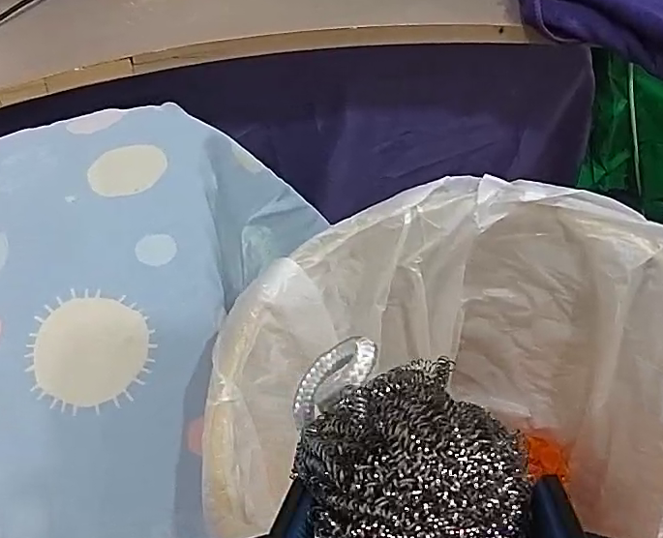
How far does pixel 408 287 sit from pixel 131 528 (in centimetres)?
17.6

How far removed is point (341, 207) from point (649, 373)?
420 millimetres

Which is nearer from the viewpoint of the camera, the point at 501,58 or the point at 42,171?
the point at 42,171

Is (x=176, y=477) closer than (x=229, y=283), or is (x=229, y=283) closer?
(x=176, y=477)

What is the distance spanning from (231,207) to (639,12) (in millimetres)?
344

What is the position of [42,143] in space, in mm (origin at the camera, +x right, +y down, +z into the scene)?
(-211, -94, 390)

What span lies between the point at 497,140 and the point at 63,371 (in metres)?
0.515

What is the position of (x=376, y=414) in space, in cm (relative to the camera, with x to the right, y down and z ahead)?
(0.8, 2.8, 11.2)

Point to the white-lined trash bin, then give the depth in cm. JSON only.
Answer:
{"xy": [614, 258], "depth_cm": 27.0}

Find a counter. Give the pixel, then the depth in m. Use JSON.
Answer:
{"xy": [227, 6], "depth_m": 0.457}

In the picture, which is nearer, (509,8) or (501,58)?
(509,8)

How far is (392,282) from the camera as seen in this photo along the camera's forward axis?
0.294 meters

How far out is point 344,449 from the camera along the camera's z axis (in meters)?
0.107

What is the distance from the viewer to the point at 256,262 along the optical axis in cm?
43.6

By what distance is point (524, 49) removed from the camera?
54.7cm

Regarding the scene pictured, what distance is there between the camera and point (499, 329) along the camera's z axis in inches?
13.45

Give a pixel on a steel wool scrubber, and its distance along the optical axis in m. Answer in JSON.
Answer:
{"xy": [417, 501], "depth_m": 0.097}

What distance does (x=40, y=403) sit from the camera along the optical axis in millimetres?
249

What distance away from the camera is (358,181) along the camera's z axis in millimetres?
637

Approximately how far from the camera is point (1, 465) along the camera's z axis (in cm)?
22.8
